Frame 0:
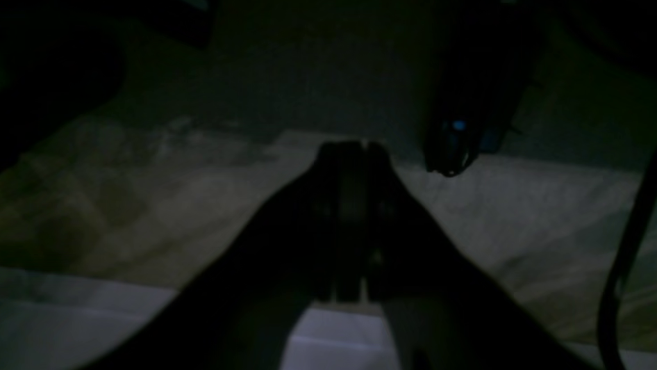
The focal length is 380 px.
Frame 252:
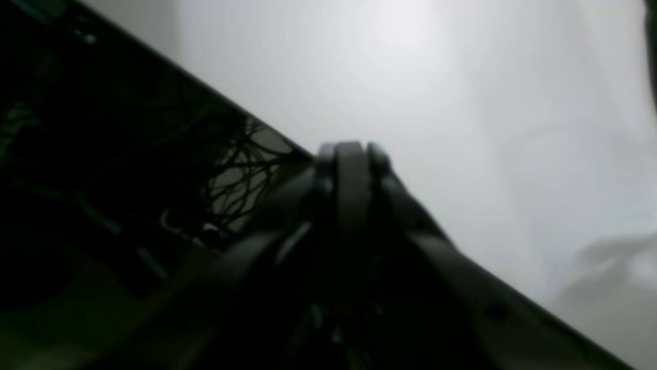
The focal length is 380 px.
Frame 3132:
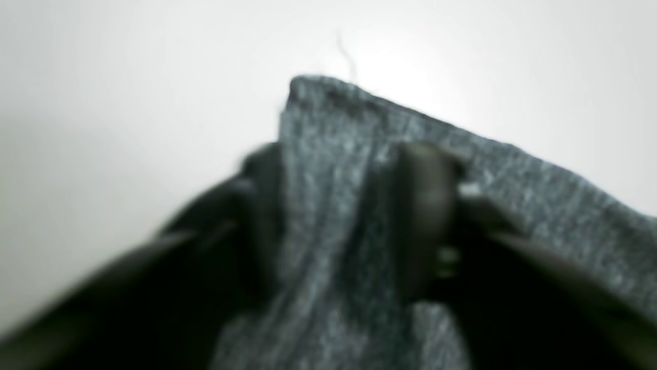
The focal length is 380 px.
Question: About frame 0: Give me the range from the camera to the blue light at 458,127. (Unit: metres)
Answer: 0.569 meters.

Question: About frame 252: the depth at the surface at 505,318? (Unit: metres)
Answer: 0.059 meters.

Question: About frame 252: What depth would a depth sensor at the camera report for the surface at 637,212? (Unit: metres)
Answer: 0.250 meters.

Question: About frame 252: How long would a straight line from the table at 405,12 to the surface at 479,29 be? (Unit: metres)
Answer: 0.050 meters.

